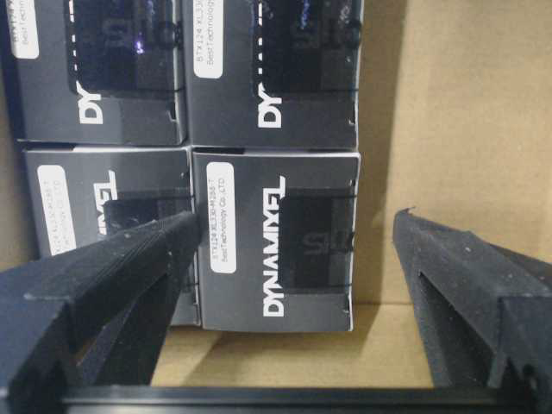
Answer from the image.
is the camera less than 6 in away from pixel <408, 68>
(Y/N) N
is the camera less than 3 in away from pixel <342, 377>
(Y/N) N
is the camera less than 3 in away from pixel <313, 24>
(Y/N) N
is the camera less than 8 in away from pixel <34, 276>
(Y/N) Y
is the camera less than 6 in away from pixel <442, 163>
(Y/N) N
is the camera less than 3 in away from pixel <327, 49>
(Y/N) N
